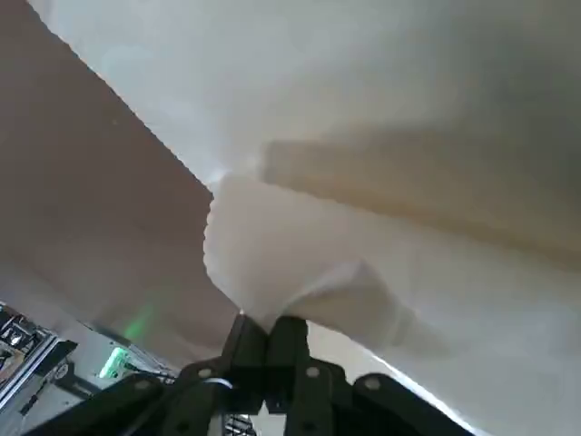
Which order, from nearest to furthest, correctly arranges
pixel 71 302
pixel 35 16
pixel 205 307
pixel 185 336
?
pixel 35 16 < pixel 205 307 < pixel 185 336 < pixel 71 302

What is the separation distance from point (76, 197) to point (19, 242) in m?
0.322

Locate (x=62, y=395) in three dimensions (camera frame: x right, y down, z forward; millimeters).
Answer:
(-540, 406, 813)

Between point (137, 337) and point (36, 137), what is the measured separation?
23.91 inches

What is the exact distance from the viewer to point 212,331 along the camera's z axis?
0.534 meters

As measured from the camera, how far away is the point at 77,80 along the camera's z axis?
0.772 feet

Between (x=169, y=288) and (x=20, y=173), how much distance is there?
0.705 feet

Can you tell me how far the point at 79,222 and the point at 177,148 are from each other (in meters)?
0.258

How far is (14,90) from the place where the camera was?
0.271m

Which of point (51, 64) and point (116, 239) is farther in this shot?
point (116, 239)

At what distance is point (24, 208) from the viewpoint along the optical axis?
0.459 m

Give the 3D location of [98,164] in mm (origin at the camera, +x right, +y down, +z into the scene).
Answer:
(-170, -50, 305)

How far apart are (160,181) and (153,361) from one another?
0.820m

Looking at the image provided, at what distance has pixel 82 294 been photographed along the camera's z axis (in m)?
0.696

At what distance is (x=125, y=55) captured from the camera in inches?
8.03

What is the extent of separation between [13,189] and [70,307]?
52.3 cm

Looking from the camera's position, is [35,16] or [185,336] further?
[185,336]

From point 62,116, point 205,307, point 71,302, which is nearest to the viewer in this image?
point 62,116

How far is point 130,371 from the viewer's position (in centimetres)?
90.1

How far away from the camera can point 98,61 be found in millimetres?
214

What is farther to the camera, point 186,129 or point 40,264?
point 40,264

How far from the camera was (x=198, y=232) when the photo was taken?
0.327 metres

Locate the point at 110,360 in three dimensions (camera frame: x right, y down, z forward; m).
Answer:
(-0.458, 0.346, 0.871)
